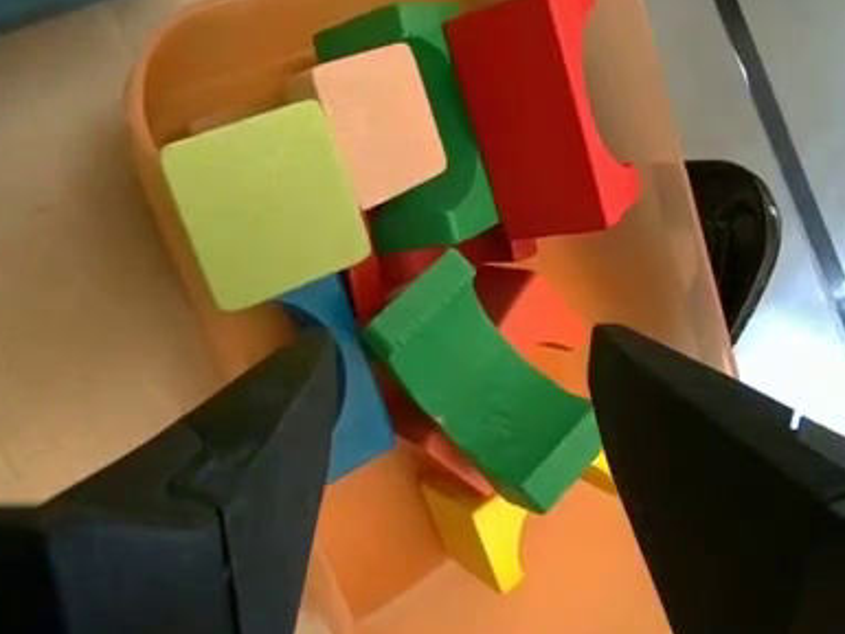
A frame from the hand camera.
how far sideways is the red block seen at [567, 189] from the tool tip
Round it. Answer in a sentence. Seen from the wrist camera, the red block seen at [567, 189] is offset from the fingertips by 3 centimetres right.
vertical offset of the orange tray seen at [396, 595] from the tool axis in the tool frame? Round it. Answer in a sentence. To line the gripper up with the orange tray in its own frame, it must move 12 centimetres down.
Do you need to move left to be aligned with the blue block seen at [317, 303]? yes
How far must you still advance to be level with the orange tray? Round it. Answer in a sentence. The orange tray lies ahead of the gripper tips, along the gripper axis, by 7 centimetres.
How deep is the blue block seen at [317, 303] relative to the fingertips, in the gripper's pointing direction? Round it. Answer in a sentence. Measured along the approach axis, the fingertips are short of the blue block seen at [317, 303] by 6 centimetres.
How far does the hand have to reach forward to get level with the red block seen at [567, 189]? Round it. Answer in a sentence. In the pointing direction, the distance still to close between the jaws and the red block seen at [567, 189] is 8 centimetres.
